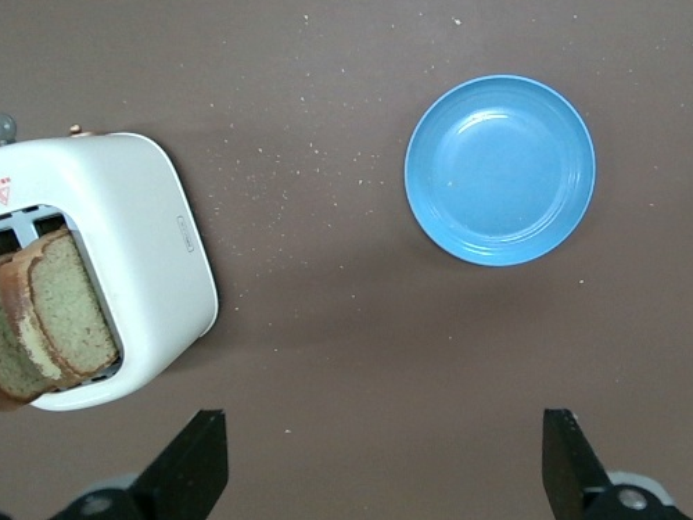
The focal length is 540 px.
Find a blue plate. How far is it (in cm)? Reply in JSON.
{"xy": [501, 153], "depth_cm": 56.7}
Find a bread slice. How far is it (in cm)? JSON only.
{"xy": [50, 302], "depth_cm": 37.5}
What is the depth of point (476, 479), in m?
0.638
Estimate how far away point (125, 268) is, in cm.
43.1
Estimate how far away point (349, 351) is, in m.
0.608
